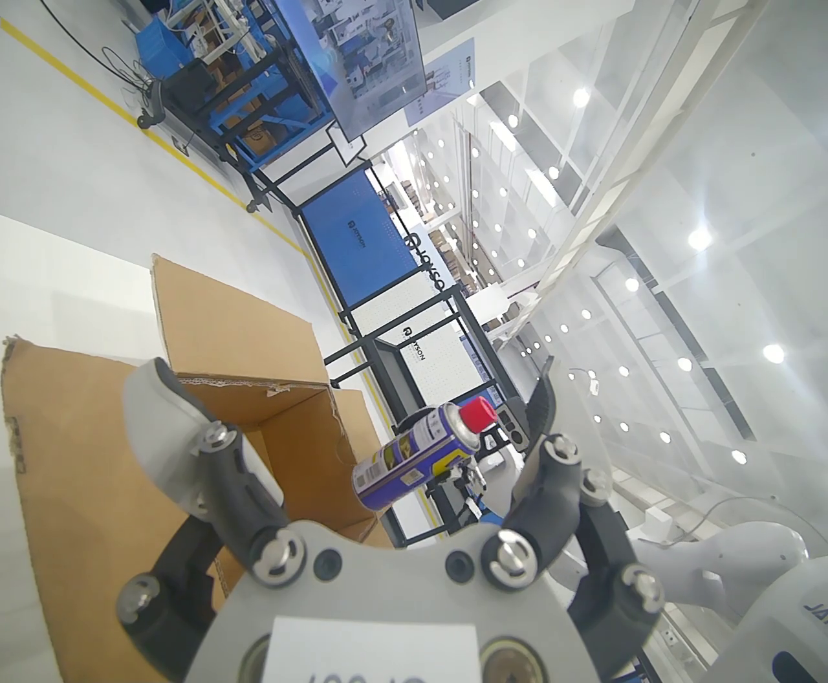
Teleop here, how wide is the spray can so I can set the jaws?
5.8 cm

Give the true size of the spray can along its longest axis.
19.3 cm

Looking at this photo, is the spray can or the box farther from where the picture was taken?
the spray can

